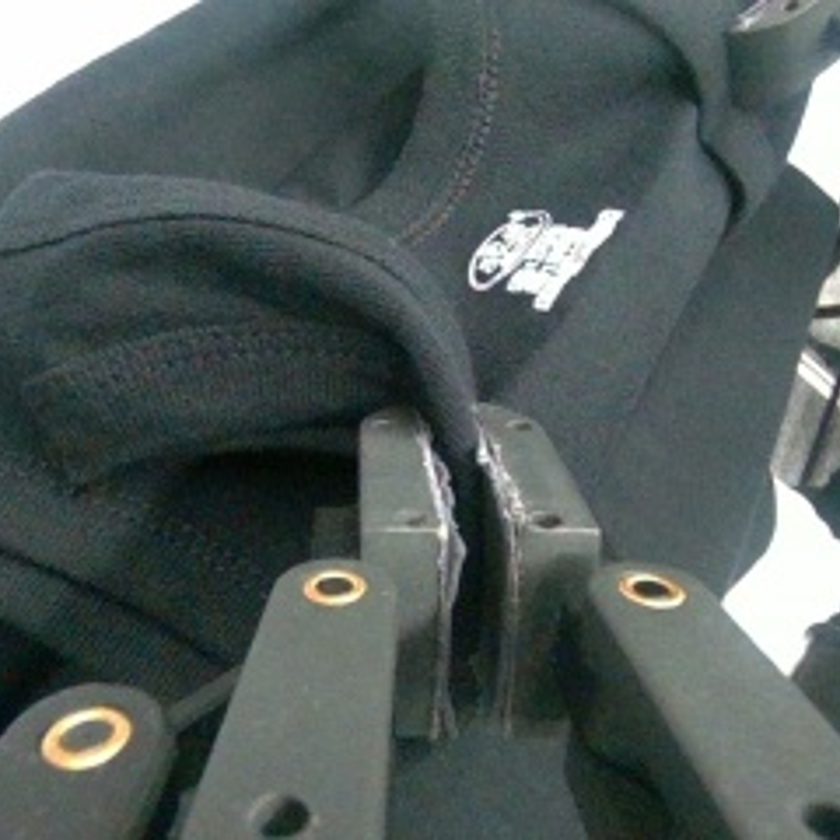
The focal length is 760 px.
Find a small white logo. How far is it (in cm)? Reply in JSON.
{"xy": [547, 257], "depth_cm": 16.2}
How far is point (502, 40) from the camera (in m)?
0.164
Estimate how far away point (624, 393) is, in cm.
16.3
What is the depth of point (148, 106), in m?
0.177
